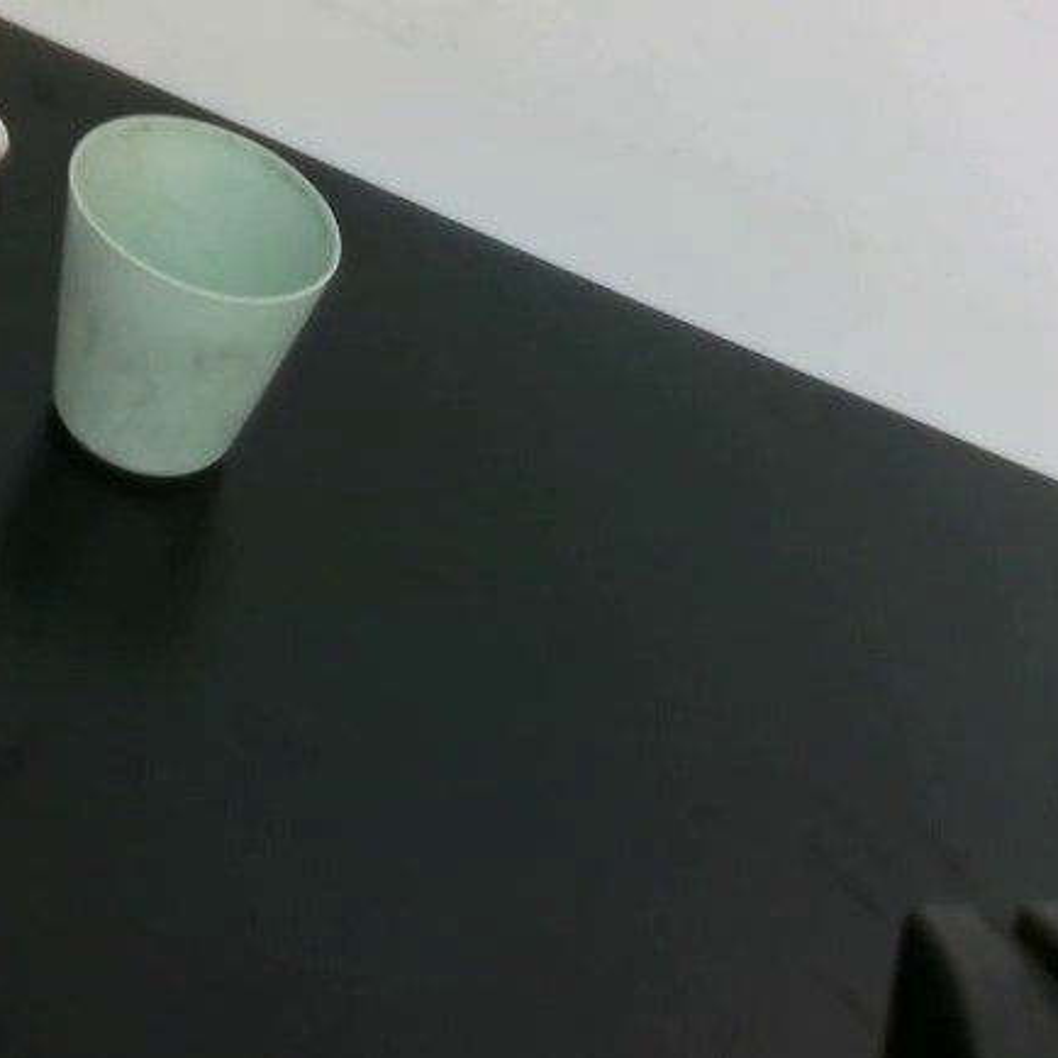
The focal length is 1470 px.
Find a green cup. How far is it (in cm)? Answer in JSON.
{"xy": [184, 298], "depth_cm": 39.6}
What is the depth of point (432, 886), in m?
0.408
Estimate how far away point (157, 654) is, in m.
0.422
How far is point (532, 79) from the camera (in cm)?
57.9
